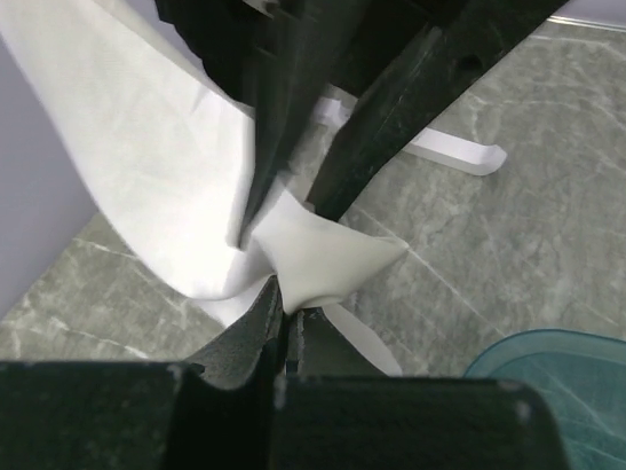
Prompt: How far away from the viewer does point [406, 328] sit, in m?
Response: Roughly 0.427 meters from the viewpoint.

Prompt: How far away from the viewer does point [596, 255] sit, in m?
Response: Roughly 0.431 meters from the viewpoint.

Prompt: How far away from the viewer does point [155, 350] sit, in m?
Response: Roughly 0.463 meters from the viewpoint.

Prompt: How far away from the viewer does point [159, 117] sit, in m?
Response: Roughly 0.173 meters from the viewpoint.

Prompt: How far away from the viewer does point [89, 275] sit, in m?
Response: Roughly 0.529 meters from the viewpoint.

Prompt: How far away from the viewer does point [245, 114] sit, in m?
Response: Roughly 0.167 meters from the viewpoint.

Prompt: What is the distance between the camera and point [527, 72], in m?
Response: It's 0.573 meters away.

